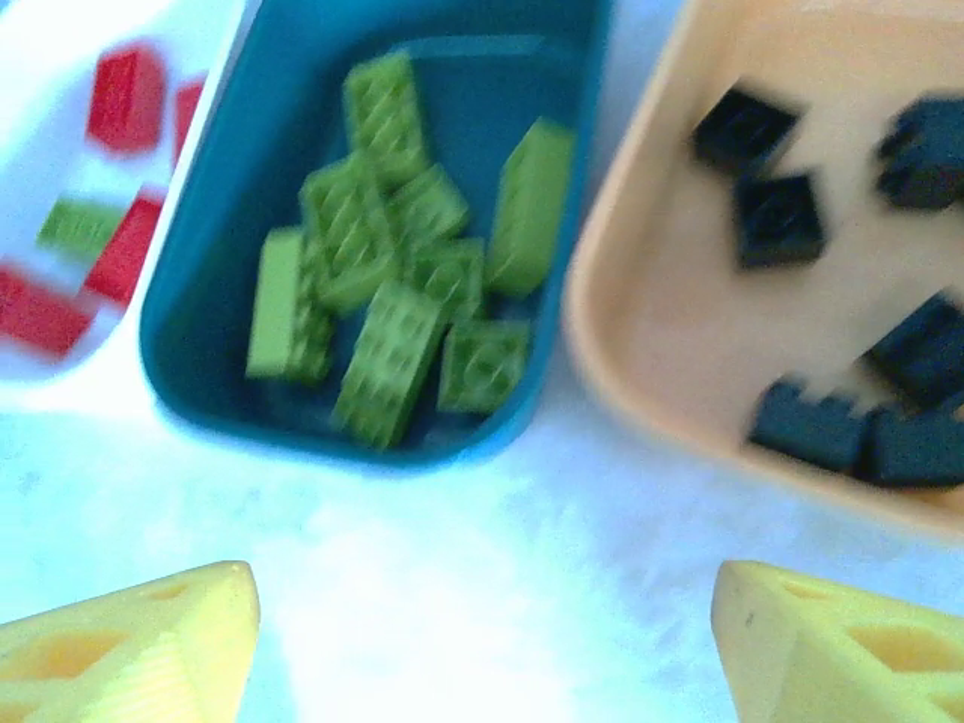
how do i move the hand so it points straight at the dark teal container at [500, 64], left/right and up/down
(in centimetres) Tell me briefly.
=> Slide 1.0cm right and 8.1cm up.
Project the fingertip-to-dark teal container at [500, 64] vector onto the approach axis: how long is it? (in centimetres) Tell me briefly.
=> 27.4cm along the approach axis.
